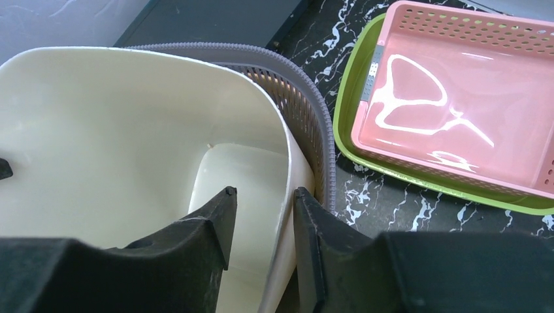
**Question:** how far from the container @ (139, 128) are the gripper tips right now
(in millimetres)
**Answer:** 168

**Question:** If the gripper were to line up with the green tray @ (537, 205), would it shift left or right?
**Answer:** right

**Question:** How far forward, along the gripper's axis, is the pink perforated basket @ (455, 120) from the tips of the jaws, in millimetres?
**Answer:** 250

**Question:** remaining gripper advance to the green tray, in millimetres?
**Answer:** 112

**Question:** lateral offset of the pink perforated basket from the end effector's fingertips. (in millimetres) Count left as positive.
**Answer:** -295

